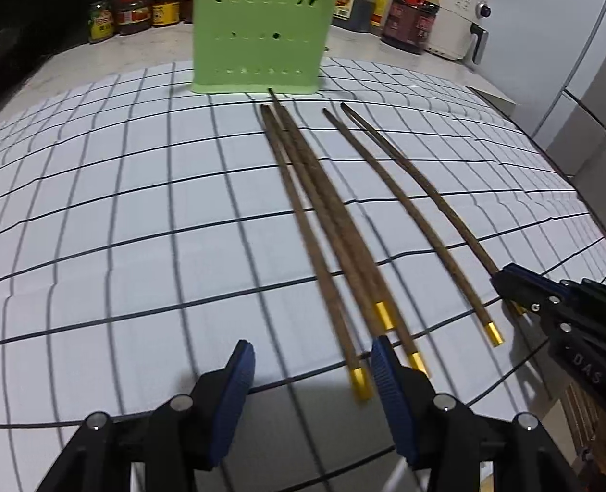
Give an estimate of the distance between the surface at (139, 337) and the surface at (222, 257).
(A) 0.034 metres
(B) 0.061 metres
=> B
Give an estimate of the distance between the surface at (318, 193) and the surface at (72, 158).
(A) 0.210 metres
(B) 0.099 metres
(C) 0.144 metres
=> A
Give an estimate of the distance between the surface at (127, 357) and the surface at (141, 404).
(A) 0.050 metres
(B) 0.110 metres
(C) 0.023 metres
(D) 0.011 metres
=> C
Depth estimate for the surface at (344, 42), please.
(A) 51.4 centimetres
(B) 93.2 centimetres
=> A
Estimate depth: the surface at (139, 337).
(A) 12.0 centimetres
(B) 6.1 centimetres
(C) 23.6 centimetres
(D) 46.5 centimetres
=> A
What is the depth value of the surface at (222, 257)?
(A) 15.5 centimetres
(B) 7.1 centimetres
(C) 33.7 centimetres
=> A
